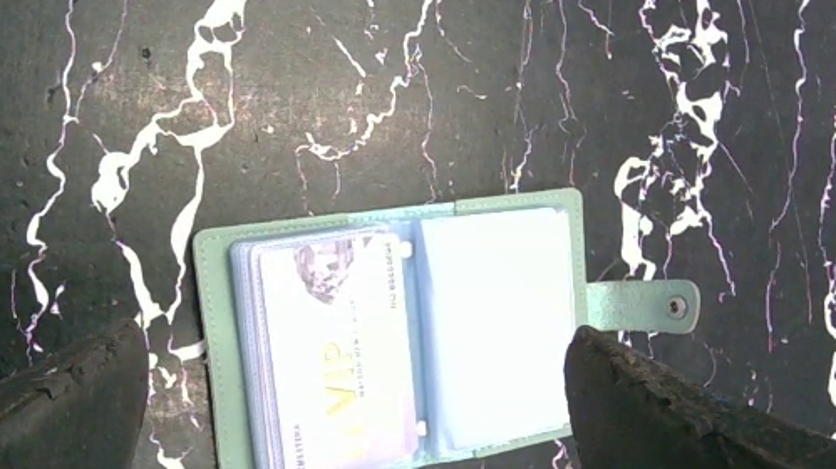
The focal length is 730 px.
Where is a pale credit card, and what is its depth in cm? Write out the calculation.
Location: (332, 280)
Endpoints: (273, 368), (409, 351)
Apparent span = √((409 − 273)² + (368 − 351)²) = 137 px
Physical span ≈ 5.2 cm
Depth = focal length × physical span / apparent span = 730 × 5.2 / 137 = 27.7 cm
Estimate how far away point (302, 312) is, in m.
0.26
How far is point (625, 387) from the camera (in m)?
0.12
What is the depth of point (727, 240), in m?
0.34
